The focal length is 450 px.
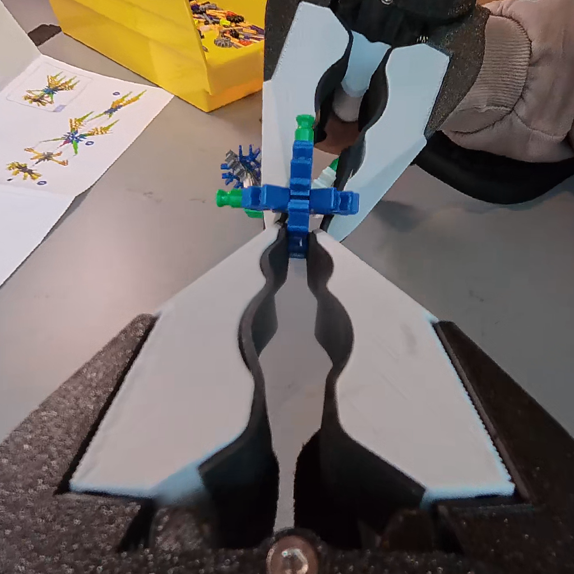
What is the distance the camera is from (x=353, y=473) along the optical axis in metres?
0.071

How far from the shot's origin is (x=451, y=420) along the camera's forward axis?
0.074 metres

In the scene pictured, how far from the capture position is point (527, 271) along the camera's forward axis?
30.0 centimetres

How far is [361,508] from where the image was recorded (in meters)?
0.075

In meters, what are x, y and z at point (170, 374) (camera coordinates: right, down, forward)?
(-0.021, 0.016, 0.083)

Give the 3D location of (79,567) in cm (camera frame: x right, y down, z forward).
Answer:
(-2.5, 3.4, 5.7)

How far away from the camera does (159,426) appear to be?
74 mm

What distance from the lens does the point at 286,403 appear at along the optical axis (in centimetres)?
23.4

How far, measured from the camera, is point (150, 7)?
0.380 metres

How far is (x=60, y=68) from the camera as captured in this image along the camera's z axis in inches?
18.11

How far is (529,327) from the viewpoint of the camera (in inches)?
10.60
